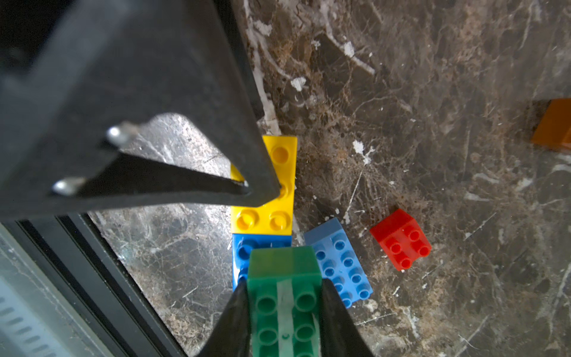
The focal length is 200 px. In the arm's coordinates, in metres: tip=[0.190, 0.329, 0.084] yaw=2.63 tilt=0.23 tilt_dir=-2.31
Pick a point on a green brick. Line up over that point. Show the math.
Green brick: at (284, 273)
Going straight down, the gripper lands at: (286, 292)
Gap right in the image ≈ -0.002 m
Gap up in the image ≈ 0.015 m
Image right, in the arm's axes = (cos(yaw), sin(yaw)) = (cos(2.63), sin(2.63)) = (-0.872, 0.490)
Image up, in the arm's axes = (-sin(yaw), cos(yaw)) = (-0.490, -0.872)
Move = gap right × image right + gap up × image up = -0.002 × (-0.872, 0.490) + 0.015 × (-0.490, -0.872) = (-0.006, -0.014) m
Goal = tip + move = (0.190, 0.329) + (-0.006, -0.014) = (0.184, 0.315) m
Length of the move = √((-0.006)² + (-0.014)²) = 0.015 m
Already lined up (within 0.02 m)? 0.015 < 0.02, so yes
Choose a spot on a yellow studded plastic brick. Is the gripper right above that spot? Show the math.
Yellow studded plastic brick: at (266, 220)
Going straight down, the gripper lands at: (286, 292)
Gap right in the image ≈ -0.009 m
Gap up in the image ≈ 0.029 m
Image right, in the arm's axes = (cos(yaw), sin(yaw)) = (cos(2.63), sin(2.63)) = (-0.872, 0.490)
Image up, in the arm's axes = (-sin(yaw), cos(yaw)) = (-0.490, -0.872)
Move = gap right × image right + gap up × image up = -0.009 × (-0.872, 0.490) + 0.029 × (-0.490, -0.872) = (-0.006, -0.030) m
Goal = tip + move = (0.190, 0.329) + (-0.006, -0.030) = (0.184, 0.299) m
Length of the move = √((-0.006)² + (-0.030)²) = 0.031 m
Lined up (within 0.02 m)? 0.031 ≥ 0.02, so no
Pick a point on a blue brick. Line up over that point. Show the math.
Blue brick: at (340, 265)
Going straight down, the gripper lands at: (286, 292)
Gap right in the image ≈ 0.046 m
Gap up in the image ≈ -0.028 m, after correcting for the viewing angle (in raw pixels, the point is above the landing spot)
Image right, in the arm's axes = (cos(yaw), sin(yaw)) = (cos(2.63), sin(2.63)) = (-0.872, 0.490)
Image up, in the arm's axes = (-sin(yaw), cos(yaw)) = (-0.490, -0.872)
Move = gap right × image right + gap up × image up = 0.046 × (-0.872, 0.490) + (-0.028) × (-0.490, -0.872) = (-0.026, 0.047) m
Goal = tip + move = (0.190, 0.329) + (-0.026, 0.047) = (0.164, 0.376) m
Length of the move = √((-0.026)² + 0.047²) = 0.054 m
Already lined up (within 0.02 m)? 0.054 ≥ 0.02, so no
